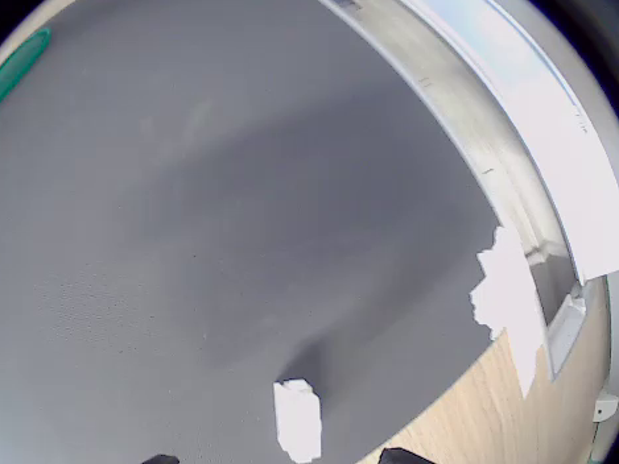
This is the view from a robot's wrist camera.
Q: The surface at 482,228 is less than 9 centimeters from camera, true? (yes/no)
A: No
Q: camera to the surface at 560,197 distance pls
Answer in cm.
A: It's roughly 20.8 centimeters from the lens.
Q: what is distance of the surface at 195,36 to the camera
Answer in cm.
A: That's 15.2 centimeters.
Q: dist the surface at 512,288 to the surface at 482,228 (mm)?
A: Somewhere around 38 millimeters.
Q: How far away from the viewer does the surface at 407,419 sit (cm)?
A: About 13.9 centimeters.
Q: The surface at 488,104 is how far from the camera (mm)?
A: 225 millimeters from the camera.
